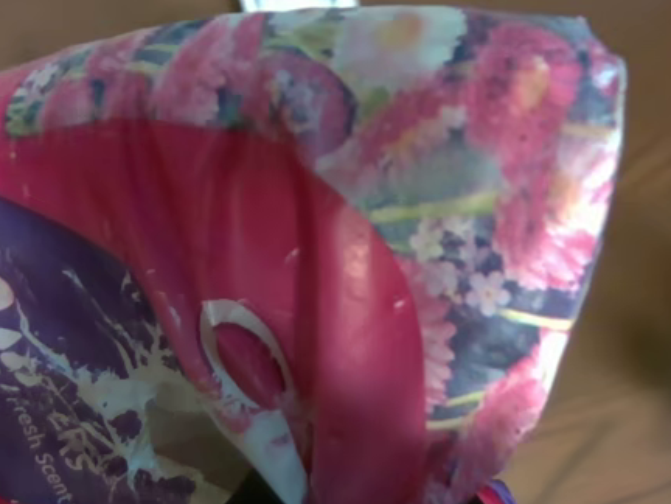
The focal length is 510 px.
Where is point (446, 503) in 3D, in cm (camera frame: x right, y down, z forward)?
(1.3, 2.9, 5.9)

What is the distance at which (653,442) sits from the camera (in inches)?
16.73

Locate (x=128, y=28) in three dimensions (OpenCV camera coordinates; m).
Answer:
(-0.181, -0.195, 0.442)

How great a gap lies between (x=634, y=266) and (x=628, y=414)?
0.446 feet

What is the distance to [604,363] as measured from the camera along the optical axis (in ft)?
1.431

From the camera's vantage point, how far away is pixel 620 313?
1.483 ft

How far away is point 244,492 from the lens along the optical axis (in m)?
0.062

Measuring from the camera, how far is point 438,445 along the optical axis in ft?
0.219

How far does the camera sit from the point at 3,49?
1.372 feet

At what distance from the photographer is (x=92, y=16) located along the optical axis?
0.439 metres

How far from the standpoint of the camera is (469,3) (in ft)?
1.692

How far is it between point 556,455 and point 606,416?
0.194 ft

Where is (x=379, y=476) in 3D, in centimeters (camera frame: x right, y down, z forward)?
(0.6, 3.0, 6.6)

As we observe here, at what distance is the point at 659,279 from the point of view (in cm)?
46.8
